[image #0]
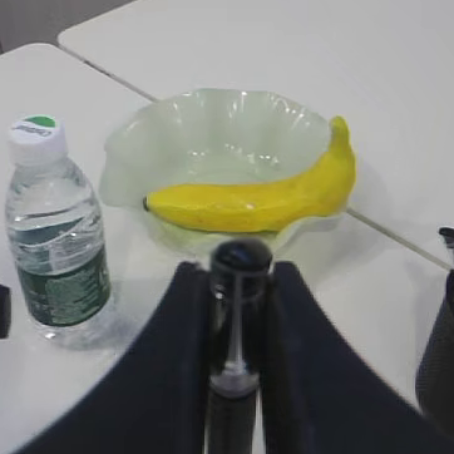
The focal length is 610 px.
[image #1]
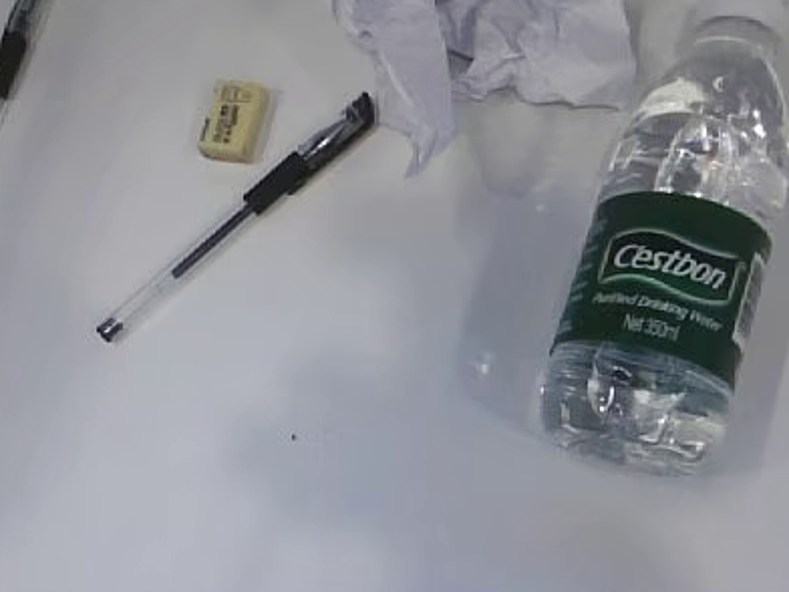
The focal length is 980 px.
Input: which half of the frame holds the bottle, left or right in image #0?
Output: left
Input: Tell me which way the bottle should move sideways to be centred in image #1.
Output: left
